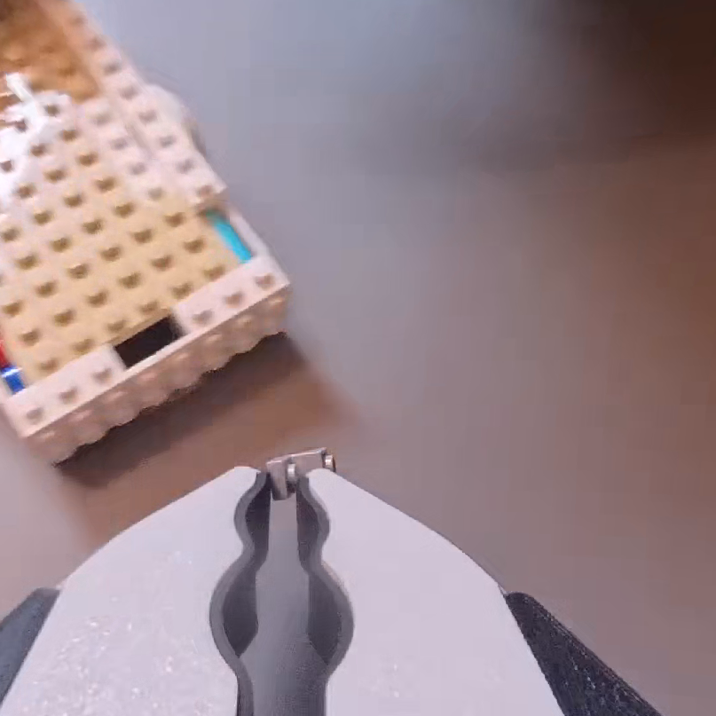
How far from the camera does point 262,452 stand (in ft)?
0.536

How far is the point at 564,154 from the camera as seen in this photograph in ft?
0.706

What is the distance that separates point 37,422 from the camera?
140 millimetres

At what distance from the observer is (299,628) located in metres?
0.144

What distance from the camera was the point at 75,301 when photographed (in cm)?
15.5

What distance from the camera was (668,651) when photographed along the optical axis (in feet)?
0.501

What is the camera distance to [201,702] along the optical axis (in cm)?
7.0
